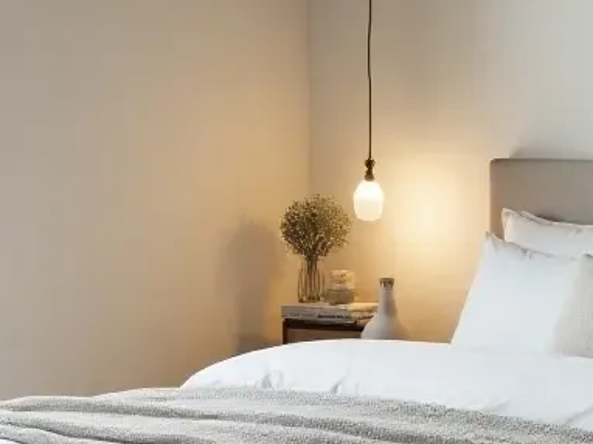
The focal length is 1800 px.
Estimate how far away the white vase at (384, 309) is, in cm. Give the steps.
Endpoints: (383, 277), (383, 340)
True span ≈ 18.5 cm
Span in the image = 340 − 277 = 63 px
Distance from the camera = focal length × true span / span in the image = 1800 × 18.5 / 63 = 528.6 cm
